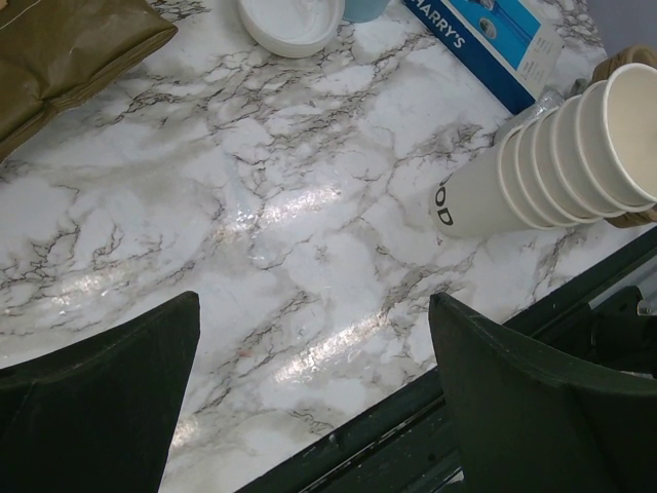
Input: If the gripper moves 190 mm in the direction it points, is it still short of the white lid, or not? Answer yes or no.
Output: Yes
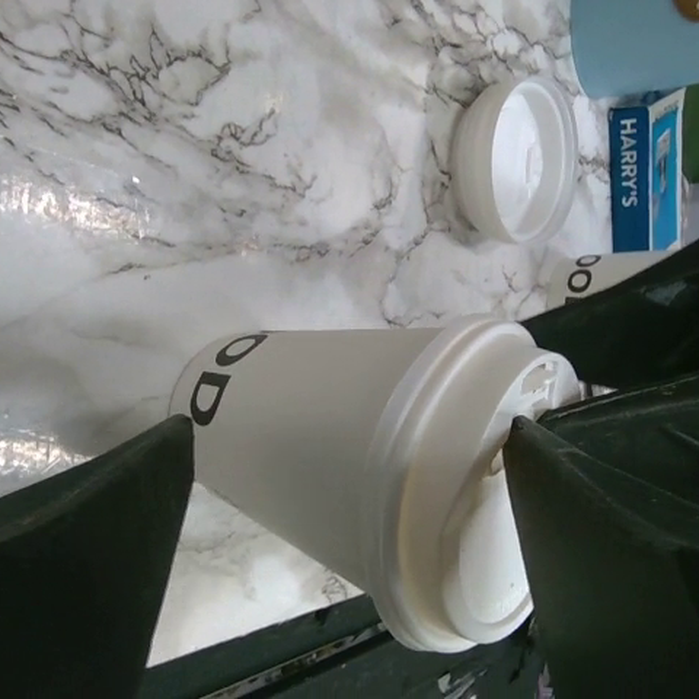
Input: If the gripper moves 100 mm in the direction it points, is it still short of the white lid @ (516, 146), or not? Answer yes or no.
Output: Yes
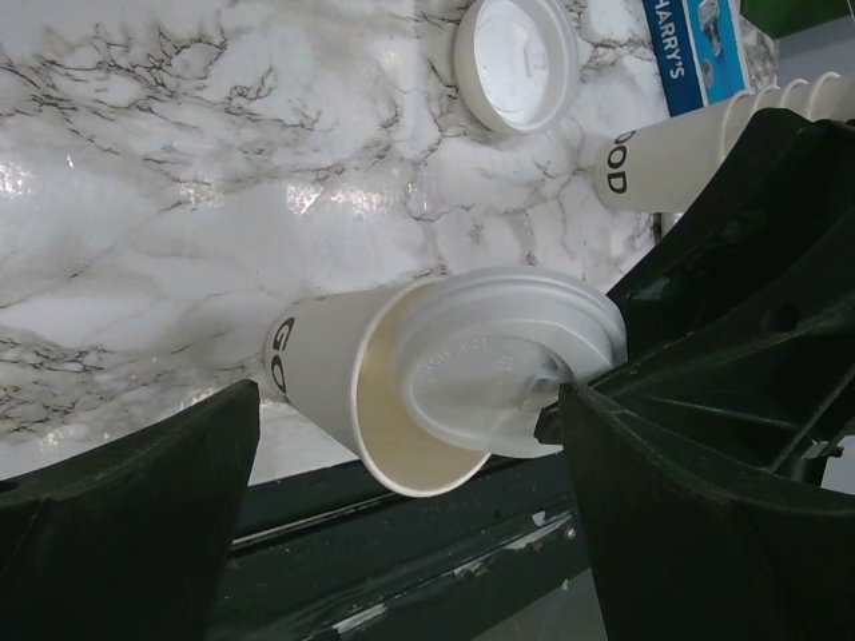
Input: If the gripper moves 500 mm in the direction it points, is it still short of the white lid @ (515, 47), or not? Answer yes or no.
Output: No
